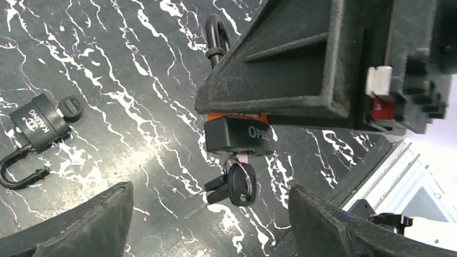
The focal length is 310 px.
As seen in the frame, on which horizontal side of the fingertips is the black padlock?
Left.
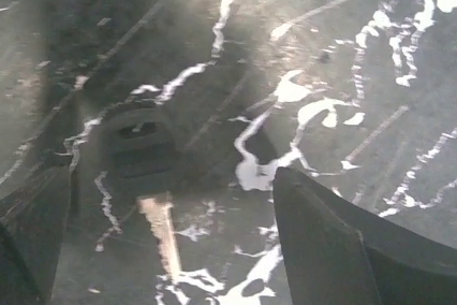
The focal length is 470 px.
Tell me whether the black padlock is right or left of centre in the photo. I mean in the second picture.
Left.
